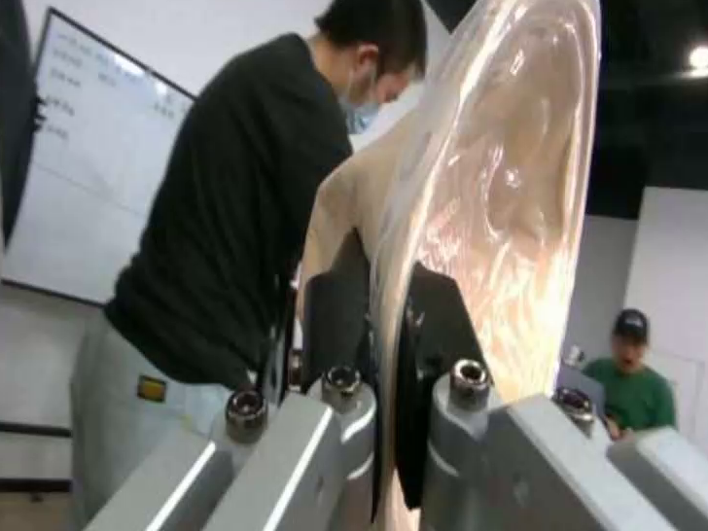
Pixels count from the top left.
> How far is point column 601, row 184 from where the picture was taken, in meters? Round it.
Its depth is about 5.89 m.
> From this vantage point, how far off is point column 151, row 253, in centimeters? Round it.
Looks like 90 cm.
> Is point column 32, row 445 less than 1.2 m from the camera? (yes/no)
no
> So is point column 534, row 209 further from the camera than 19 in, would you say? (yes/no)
no
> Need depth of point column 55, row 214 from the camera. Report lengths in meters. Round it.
I'd estimate 2.11 m.
